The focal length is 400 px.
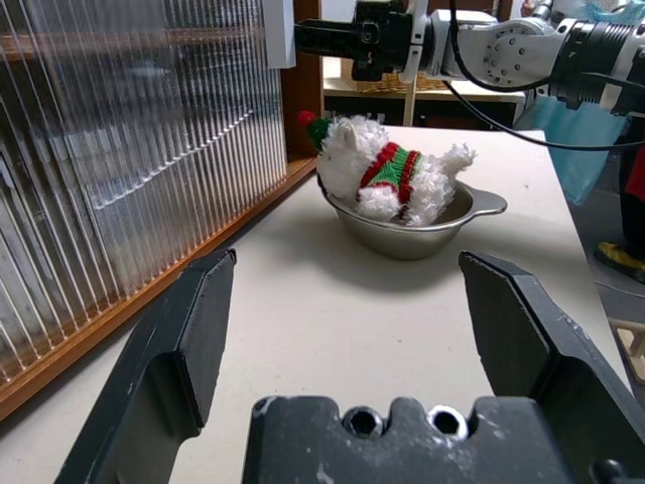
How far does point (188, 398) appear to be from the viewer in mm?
72

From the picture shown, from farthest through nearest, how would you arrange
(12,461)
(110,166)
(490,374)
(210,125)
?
(210,125)
(110,166)
(12,461)
(490,374)

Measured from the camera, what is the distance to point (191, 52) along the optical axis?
0.28 metres

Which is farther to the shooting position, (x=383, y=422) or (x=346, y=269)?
(x=346, y=269)

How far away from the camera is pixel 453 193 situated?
328mm

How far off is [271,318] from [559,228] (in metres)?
0.27

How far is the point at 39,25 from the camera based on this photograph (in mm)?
186

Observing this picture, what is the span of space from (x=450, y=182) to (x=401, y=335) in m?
0.15

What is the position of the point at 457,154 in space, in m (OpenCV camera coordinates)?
(0.111, -0.074, 0.328)

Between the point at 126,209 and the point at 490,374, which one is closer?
the point at 490,374

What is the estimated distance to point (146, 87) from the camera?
0.25m

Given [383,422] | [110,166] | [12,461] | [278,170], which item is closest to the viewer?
[383,422]

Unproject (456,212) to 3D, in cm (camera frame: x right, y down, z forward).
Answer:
(11.3, -2.7, 33.6)

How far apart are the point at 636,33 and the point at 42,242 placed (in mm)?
392

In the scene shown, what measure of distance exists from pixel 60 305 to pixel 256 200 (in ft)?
0.66

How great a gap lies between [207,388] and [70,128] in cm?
18.9

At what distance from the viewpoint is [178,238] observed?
11.50 inches

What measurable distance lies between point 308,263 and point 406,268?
0.248 feet

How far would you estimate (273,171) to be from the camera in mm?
400

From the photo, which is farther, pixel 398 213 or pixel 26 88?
pixel 398 213

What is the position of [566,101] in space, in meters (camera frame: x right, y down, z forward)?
(0.192, -0.113, 0.308)

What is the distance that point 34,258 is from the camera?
19.9cm

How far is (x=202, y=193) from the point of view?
0.31 m
